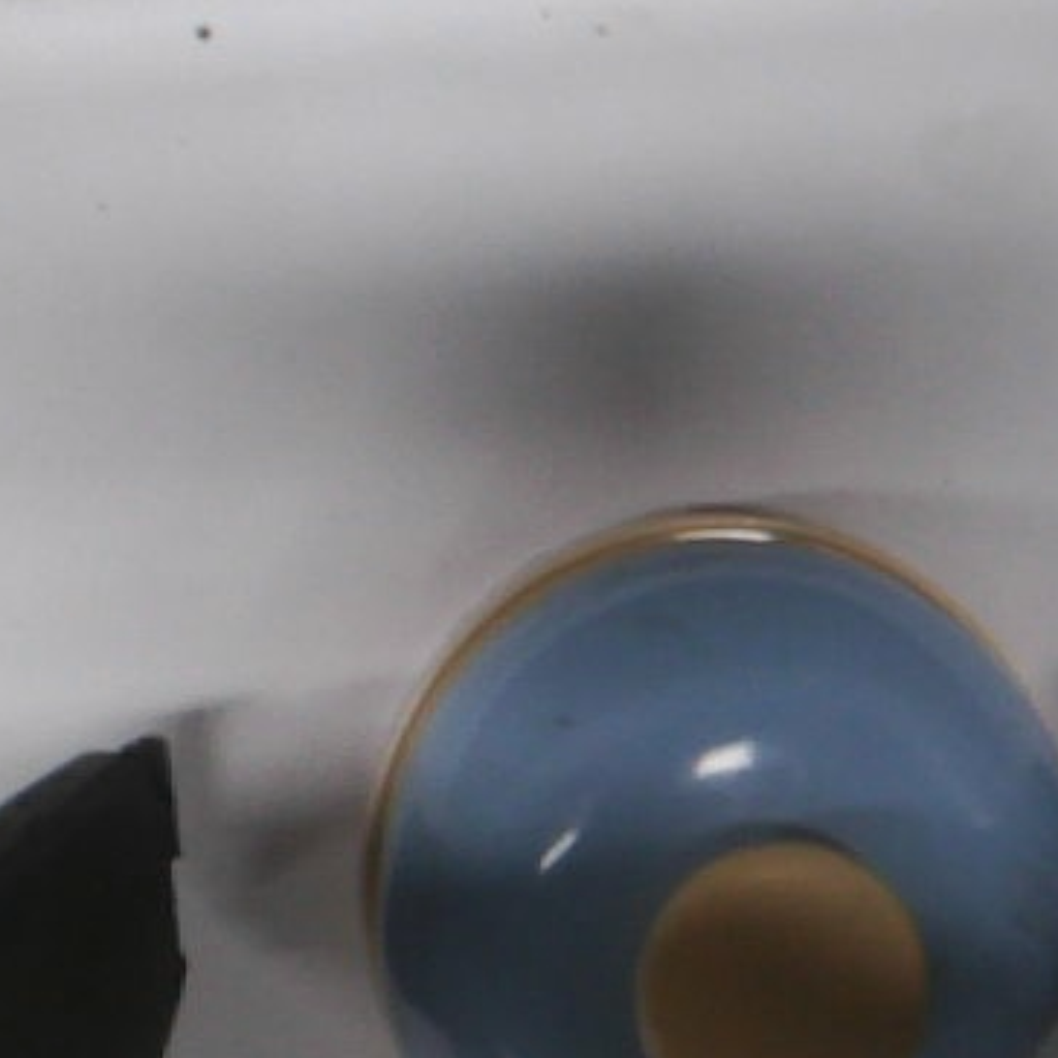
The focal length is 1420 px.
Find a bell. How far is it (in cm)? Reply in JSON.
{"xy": [728, 893], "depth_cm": 9.9}
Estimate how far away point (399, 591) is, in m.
0.14
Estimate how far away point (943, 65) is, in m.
0.15
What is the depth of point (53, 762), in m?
0.14
